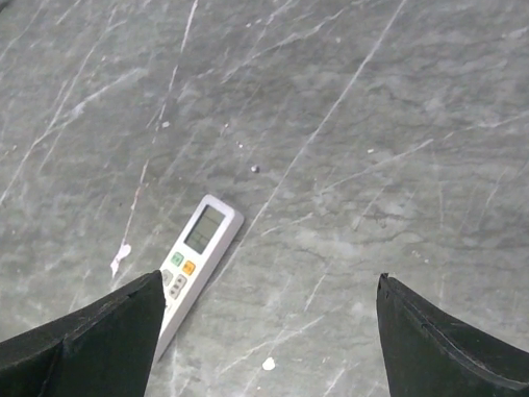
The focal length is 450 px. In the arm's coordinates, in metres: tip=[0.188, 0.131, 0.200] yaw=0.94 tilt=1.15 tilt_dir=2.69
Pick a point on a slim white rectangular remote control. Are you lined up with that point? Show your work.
Slim white rectangular remote control: at (207, 234)
Where the gripper would land, going straight down: (381, 315)
Error right in the image: about -0.132 m
Error up in the image: about 0.066 m
Image right, in the arm's axes = (cos(yaw), sin(yaw)) = (cos(0.94), sin(0.94)) = (0.590, 0.808)
Image up, in the arm's axes = (-sin(yaw), cos(yaw)) = (-0.808, 0.590)
Move = error right * image right + error up * image up = -0.132 * (0.590, 0.808) + 0.066 * (-0.808, 0.590) = (-0.131, -0.068) m
Goal = tip + move = (0.188, 0.131) + (-0.131, -0.068) = (0.057, 0.063) m
Distance to move = sqrt((-0.131)^2 + (-0.068)^2) = 0.148 m
Lined up (within 0.02 m)? 0.148 >= 0.02, so no
